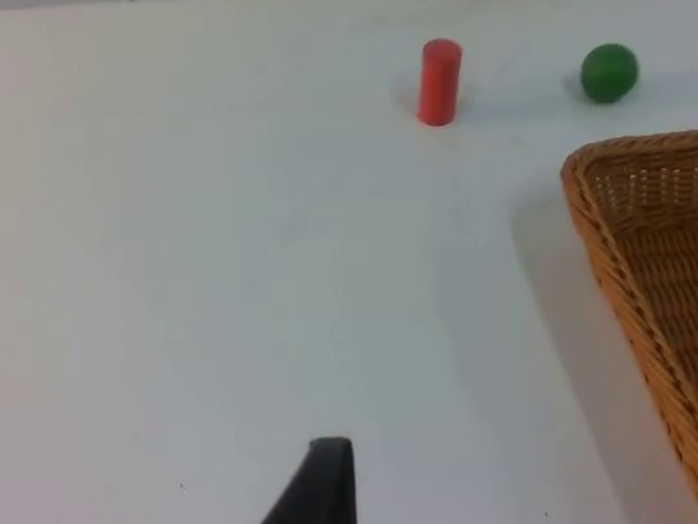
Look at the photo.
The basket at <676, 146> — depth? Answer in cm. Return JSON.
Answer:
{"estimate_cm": 50.7}
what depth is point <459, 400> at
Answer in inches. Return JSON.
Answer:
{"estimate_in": 18.0}
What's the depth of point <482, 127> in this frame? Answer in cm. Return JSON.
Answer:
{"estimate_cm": 62.5}
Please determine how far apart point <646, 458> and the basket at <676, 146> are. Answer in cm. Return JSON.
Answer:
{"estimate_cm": 20.5}
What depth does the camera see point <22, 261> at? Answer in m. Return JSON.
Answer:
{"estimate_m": 0.538}
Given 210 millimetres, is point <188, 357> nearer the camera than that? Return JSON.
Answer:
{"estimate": false}
